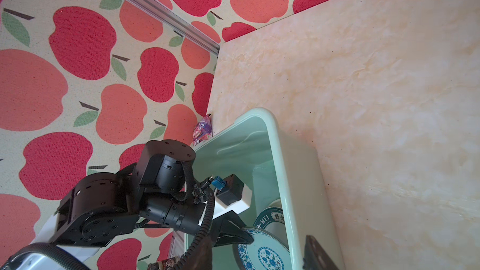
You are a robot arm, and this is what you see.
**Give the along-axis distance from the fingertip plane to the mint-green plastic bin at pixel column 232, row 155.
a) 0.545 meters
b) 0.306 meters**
b

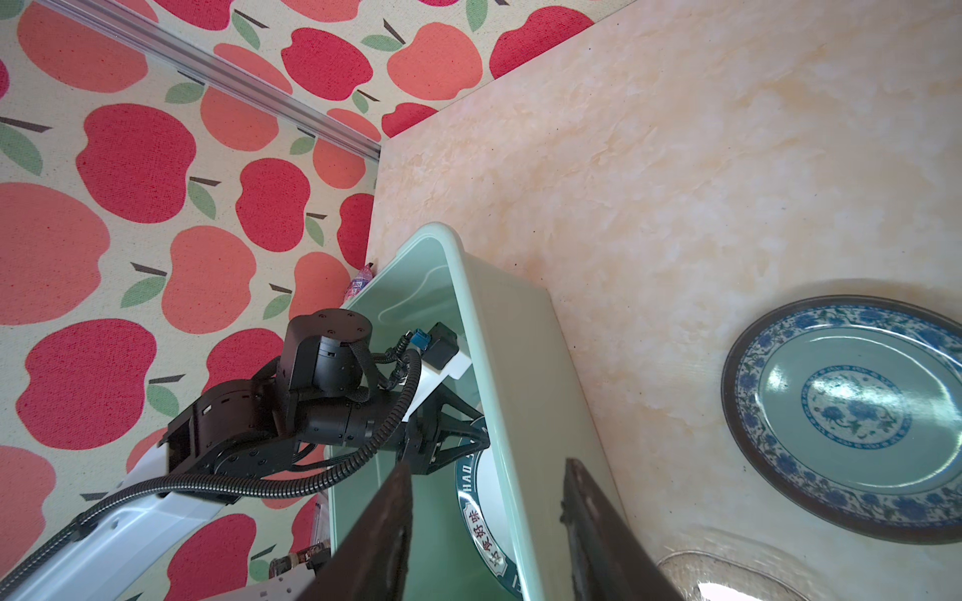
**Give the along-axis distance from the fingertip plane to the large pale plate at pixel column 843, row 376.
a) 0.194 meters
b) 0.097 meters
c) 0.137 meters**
c

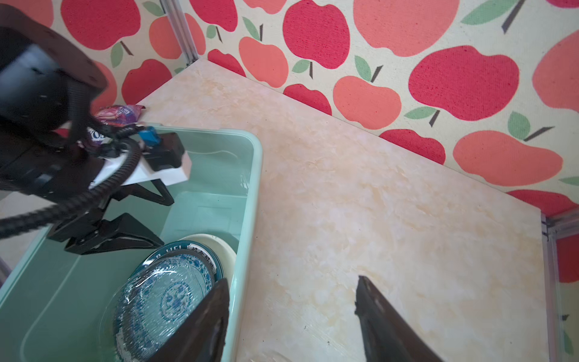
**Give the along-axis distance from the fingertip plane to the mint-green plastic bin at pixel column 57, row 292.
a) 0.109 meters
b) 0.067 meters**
a

